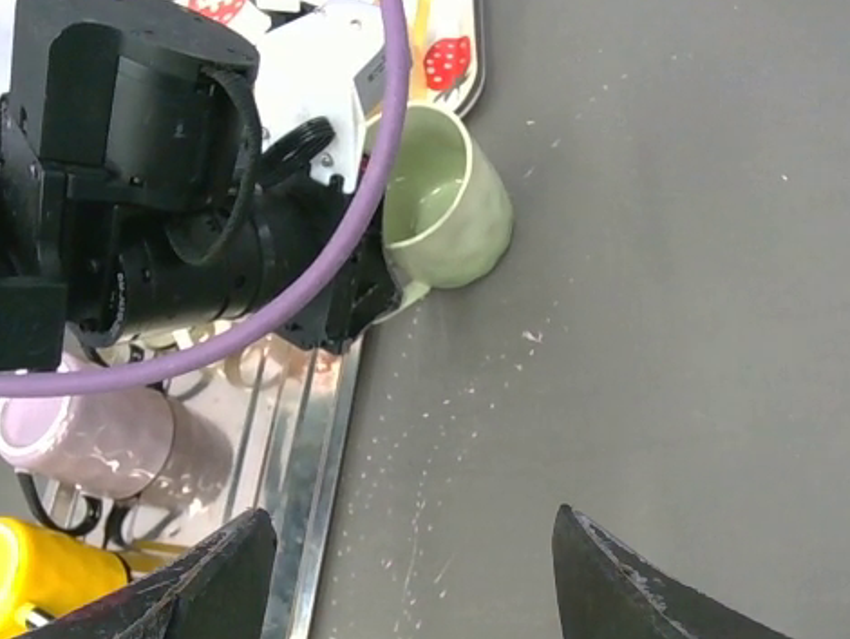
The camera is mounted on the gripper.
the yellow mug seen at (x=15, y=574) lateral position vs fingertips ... Left by 9.7 inches.
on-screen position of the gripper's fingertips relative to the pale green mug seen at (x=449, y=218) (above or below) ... Below.
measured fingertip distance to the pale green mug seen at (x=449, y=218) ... 11.1 inches.
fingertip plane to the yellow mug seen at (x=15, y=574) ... 4.9 inches.
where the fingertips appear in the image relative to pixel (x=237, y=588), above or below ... Above.
